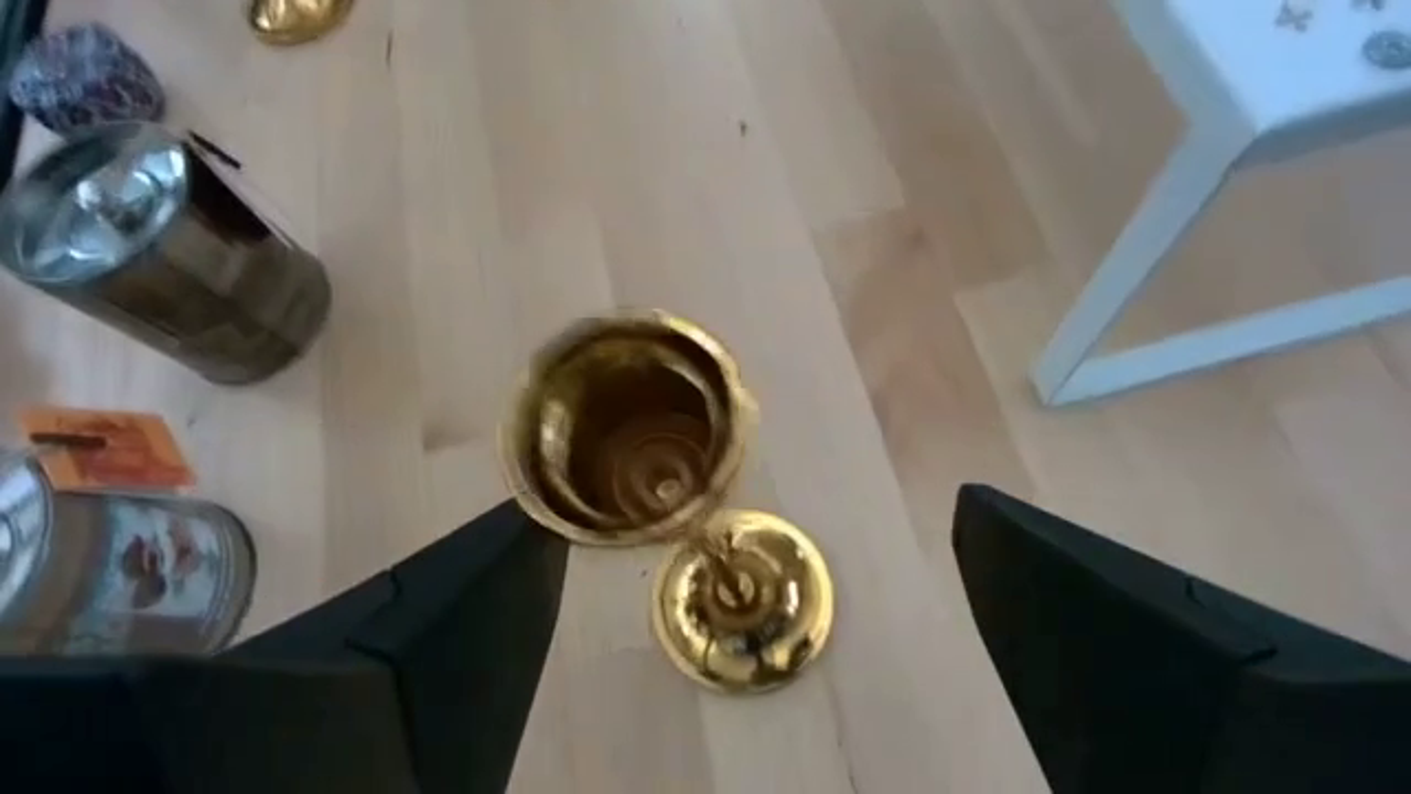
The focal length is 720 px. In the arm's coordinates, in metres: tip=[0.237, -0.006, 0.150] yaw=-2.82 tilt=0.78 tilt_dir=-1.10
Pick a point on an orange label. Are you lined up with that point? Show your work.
Orange label: pixel (104, 448)
Where the gripper would land if lowered straight down: (799, 621)
Offset right in the image ≈ -0.228 m
Offset up in the image ≈ 0.051 m
Image right, in the arm's axes = (cos(yaw), sin(yaw)) = (cos(-2.82), sin(-2.82)) = (-0.949, -0.316)
Image up, in the arm's axes = (-sin(yaw), cos(yaw)) = (0.316, -0.949)
Move = offset right × image right + offset up × image up = -0.228 × (-0.949, -0.316) + 0.051 × (0.316, -0.949) = (0.232, 0.024) m
New position = tip + move = (0.237, -0.006) + (0.232, 0.024) = (0.469, 0.018) m
Length of the move = √(0.232² + 0.024²) = 0.233 m
Lined up (within 0.02 m)? 0.233 ≥ 0.02, so no
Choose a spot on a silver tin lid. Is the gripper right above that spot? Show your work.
Silver tin lid: pixel (91, 206)
Where the gripper would land if lowered straight down: (799, 621)
Offset right in the image ≈ -0.251 m
Offset up in the image ≈ 0.141 m
Image right, in the arm's axes = (cos(yaw), sin(yaw)) = (cos(-2.82), sin(-2.82)) = (-0.949, -0.316)
Image up, in the arm's axes = (-sin(yaw), cos(yaw)) = (0.316, -0.949)
Move = offset right × image right + offset up × image up = -0.251 × (-0.949, -0.316) + 0.141 × (0.316, -0.949) = (0.283, -0.054) m
New position = tip + move = (0.237, -0.006) + (0.283, -0.054) = (0.520, -0.060) m
Length of the move = √(0.283² + (-0.054)²) = 0.288 m
Lined up (within 0.02 m)? 0.288 ≥ 0.02, so no
